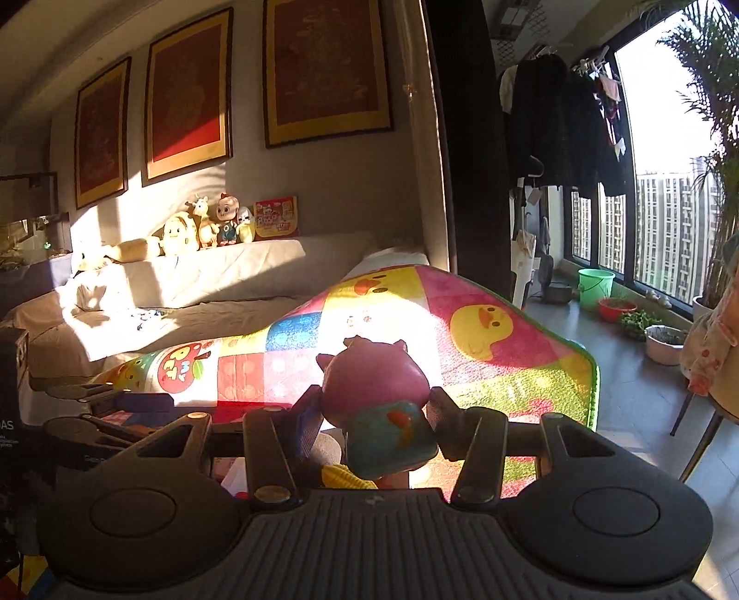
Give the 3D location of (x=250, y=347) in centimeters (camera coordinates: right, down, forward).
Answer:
(-22.6, 6.5, 59.5)

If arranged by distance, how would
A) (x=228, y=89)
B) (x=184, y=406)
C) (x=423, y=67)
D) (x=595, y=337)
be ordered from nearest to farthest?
(x=184, y=406)
(x=423, y=67)
(x=228, y=89)
(x=595, y=337)

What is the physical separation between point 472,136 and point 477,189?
0.699ft

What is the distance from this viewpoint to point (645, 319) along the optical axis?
5.747 ft

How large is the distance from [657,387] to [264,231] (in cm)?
221.9

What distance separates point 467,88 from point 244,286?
1.346 metres

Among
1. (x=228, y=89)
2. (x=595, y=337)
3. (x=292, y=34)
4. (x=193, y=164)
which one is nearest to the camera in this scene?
(x=292, y=34)

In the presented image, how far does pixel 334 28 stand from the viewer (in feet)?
4.560

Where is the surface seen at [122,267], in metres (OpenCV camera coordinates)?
(-1.562, -0.273, 1.703)

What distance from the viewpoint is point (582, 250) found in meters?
3.214

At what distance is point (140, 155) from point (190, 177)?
0.514 m

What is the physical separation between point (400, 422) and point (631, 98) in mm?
2935

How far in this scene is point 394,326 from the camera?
23.54 inches

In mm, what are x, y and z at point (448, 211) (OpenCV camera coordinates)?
(263, -358, 1174)

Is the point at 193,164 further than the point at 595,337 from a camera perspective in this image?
No

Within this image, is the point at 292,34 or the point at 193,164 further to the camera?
the point at 193,164

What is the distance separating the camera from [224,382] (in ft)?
1.878

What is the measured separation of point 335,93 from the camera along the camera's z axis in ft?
4.953

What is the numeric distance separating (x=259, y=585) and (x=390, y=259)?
1.198 m

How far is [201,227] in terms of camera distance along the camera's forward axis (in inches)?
68.74

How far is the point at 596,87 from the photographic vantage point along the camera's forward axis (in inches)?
53.70

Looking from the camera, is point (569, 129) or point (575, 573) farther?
point (569, 129)

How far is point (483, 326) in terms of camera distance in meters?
0.586
